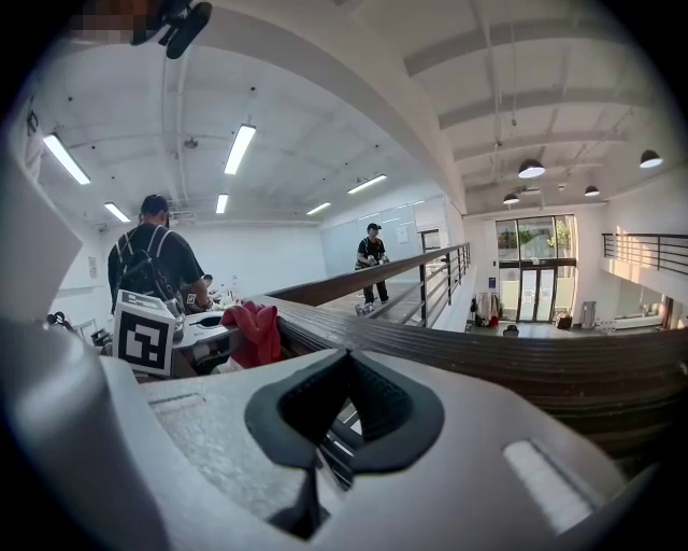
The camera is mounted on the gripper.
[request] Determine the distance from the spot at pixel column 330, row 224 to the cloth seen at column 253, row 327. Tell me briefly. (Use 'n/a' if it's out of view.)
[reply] Close to 22.1 feet.
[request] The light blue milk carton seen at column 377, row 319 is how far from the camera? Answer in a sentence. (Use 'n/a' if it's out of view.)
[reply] n/a
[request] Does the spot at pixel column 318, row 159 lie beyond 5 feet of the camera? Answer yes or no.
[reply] yes
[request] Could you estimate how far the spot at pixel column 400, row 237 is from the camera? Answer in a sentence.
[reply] It's 15.6 feet away.
